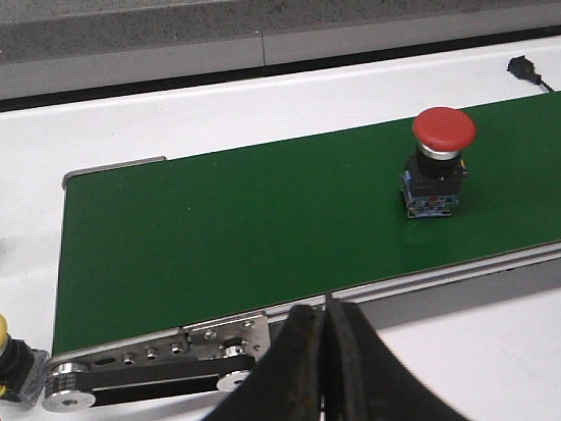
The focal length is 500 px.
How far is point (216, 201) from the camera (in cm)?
37.1
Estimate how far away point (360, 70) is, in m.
0.58
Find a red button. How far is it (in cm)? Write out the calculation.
Pixel: (444, 127)
Edge pixels: (412, 129), (475, 129)
Apparent size = 475 - 412 = 63 px
Physical size ≈ 3.7 cm
Depth = focal length * physical size / apparent size = 500 * 3.7 / 63 = 29.4 cm
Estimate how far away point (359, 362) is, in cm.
8.8
